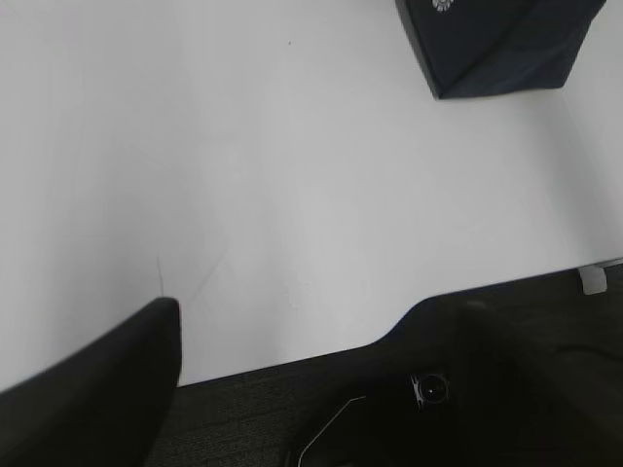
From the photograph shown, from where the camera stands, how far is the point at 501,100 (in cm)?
34.6

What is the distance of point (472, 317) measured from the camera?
10.9 centimetres

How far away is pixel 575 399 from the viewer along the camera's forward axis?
7.6cm

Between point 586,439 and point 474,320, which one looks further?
point 474,320

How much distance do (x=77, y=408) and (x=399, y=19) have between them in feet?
1.158

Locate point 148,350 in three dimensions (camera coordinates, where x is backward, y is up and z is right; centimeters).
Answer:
(-9.7, -2.6, -3.3)

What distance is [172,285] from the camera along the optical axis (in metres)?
0.285

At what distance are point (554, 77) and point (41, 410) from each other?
360 millimetres

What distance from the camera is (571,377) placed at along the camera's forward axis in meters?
0.084

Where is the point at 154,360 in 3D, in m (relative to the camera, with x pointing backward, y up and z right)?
(-0.101, -0.030, -0.033)

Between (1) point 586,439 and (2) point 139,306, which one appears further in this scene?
(2) point 139,306

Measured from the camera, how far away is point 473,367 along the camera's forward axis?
106 millimetres

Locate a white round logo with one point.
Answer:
[445, 5]

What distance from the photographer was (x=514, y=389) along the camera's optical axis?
8.9cm

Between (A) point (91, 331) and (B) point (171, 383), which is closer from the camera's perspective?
(B) point (171, 383)

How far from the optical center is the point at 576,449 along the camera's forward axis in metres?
0.069
